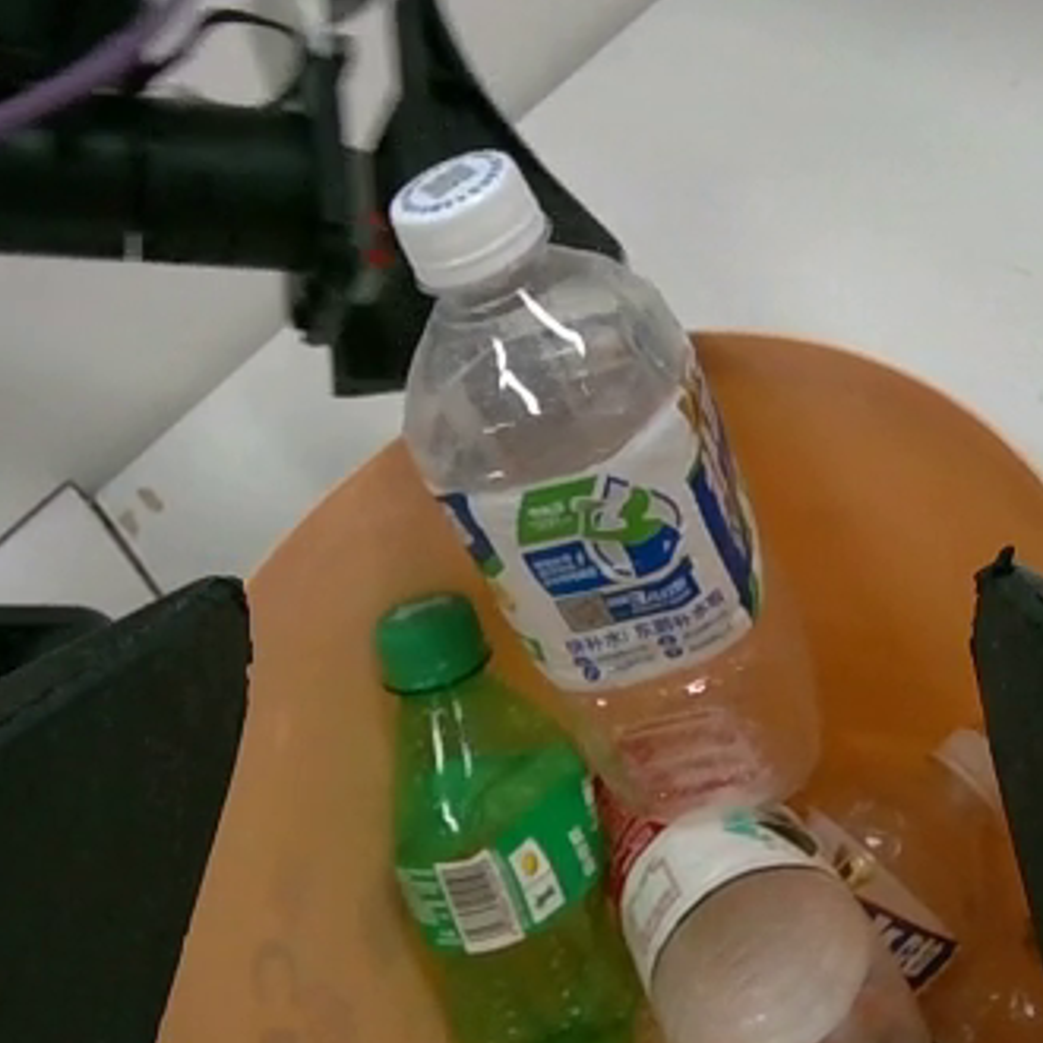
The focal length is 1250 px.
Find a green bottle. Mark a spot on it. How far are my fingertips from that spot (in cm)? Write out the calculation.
Where the fingertips would meet: pixel (610, 597), depth: about 14.9 cm
Green bottle: pixel (497, 823), depth: about 35.0 cm
Forward = object depth - fingertip depth = 35.0 - 14.9 = 20.1 cm
Right of the fingertips: about -3.9 cm
Down from the fingertips: about 9.0 cm
Total distance = sqrt(forward^2 + right^2 + down^2) = sqrt(20.1^2 + (-3.9)^2 + 9.0^2) = 22.4 cm
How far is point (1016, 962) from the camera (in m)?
0.397
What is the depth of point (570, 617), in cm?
30.5
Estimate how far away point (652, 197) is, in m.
0.765
